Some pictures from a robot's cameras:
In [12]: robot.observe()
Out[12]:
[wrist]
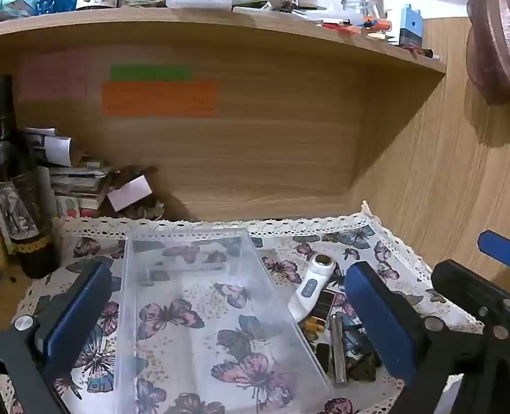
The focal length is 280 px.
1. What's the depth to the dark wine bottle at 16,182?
25.7 cm
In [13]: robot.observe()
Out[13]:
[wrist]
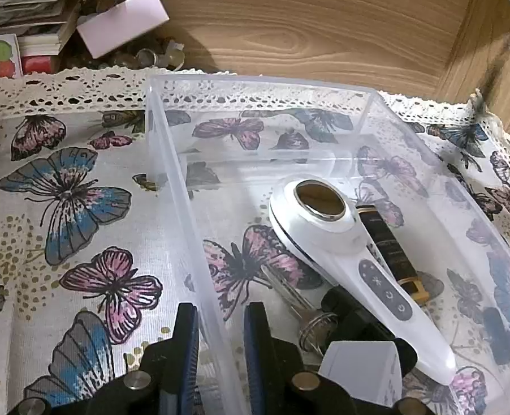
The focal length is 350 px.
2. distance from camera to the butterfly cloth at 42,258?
16.7 cm
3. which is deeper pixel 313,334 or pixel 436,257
Pixel 436,257
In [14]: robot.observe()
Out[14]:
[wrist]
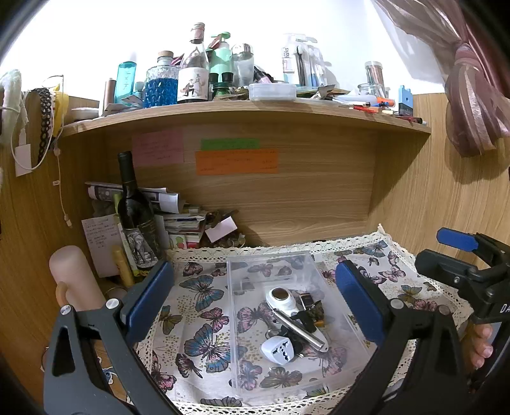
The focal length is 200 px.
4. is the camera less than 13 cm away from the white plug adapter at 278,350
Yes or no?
No
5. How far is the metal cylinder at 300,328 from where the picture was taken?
24.8 cm
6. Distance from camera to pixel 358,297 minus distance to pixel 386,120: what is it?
-19.2 cm
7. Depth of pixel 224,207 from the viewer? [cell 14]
51.7 cm
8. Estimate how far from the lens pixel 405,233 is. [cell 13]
24.6 cm
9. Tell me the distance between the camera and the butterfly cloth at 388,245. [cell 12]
49.3 cm
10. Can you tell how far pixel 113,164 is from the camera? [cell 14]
43.0 cm
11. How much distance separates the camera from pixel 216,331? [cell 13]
10.3 cm
